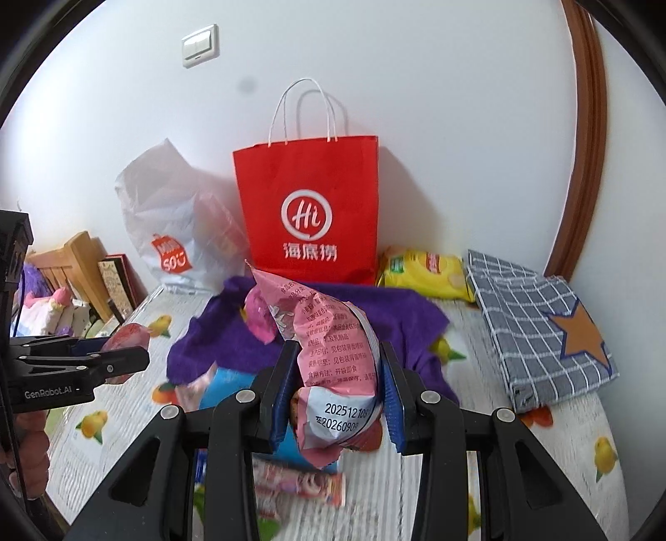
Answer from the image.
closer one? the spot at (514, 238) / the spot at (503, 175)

the spot at (503, 175)

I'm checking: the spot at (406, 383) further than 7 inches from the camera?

no

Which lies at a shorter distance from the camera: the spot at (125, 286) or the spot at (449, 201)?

the spot at (449, 201)

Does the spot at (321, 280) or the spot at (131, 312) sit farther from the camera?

the spot at (131, 312)

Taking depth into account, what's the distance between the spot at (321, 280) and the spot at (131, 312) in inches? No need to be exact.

approx. 26 inches

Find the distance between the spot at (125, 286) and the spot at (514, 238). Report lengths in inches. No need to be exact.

approx. 45 inches

